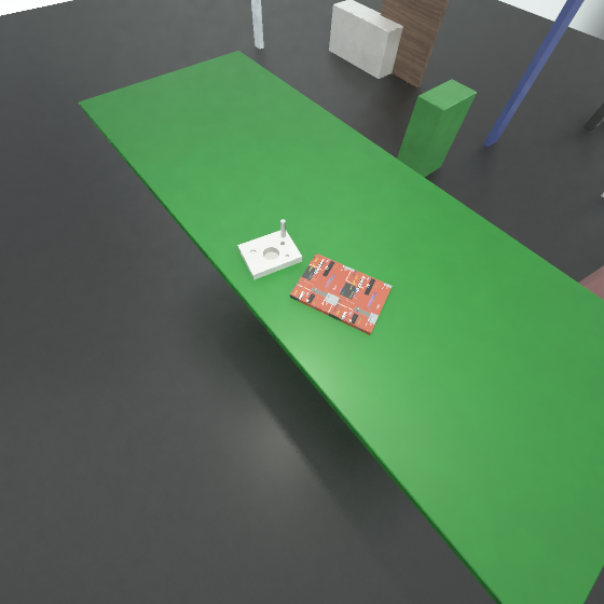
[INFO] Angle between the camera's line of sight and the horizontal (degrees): 61
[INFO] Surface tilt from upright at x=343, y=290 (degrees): 90
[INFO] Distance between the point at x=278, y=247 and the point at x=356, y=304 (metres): 0.210
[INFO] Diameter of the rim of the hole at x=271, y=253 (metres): 0.036
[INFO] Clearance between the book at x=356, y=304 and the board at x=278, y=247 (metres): 0.021
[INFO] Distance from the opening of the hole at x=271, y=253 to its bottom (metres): 0.017
